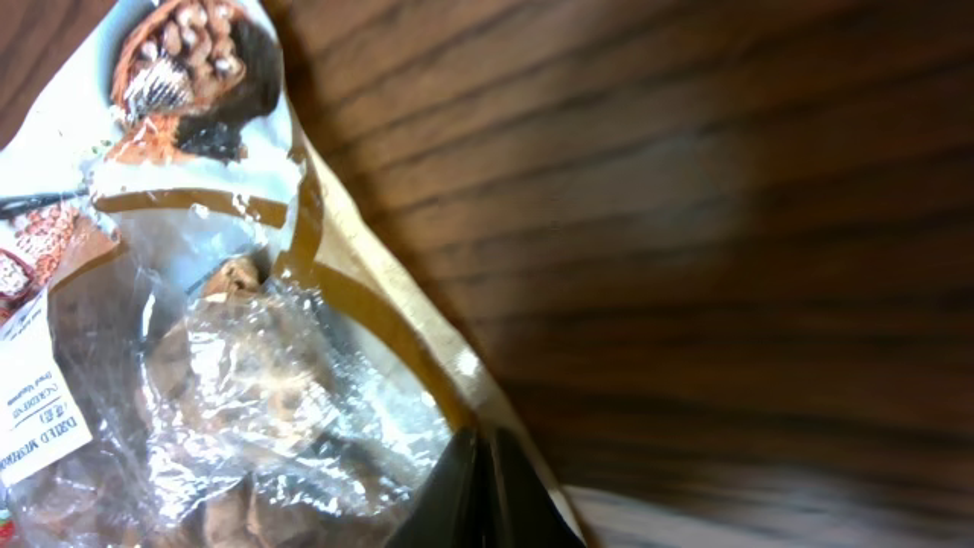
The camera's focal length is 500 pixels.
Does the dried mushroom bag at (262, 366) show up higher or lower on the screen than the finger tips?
Higher.

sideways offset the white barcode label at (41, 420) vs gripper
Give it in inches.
4.0 in to the left.

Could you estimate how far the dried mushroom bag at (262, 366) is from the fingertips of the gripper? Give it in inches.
1.8 in.

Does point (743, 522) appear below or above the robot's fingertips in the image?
Below.

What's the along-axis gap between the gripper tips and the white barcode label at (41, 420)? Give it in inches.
0.6 in.

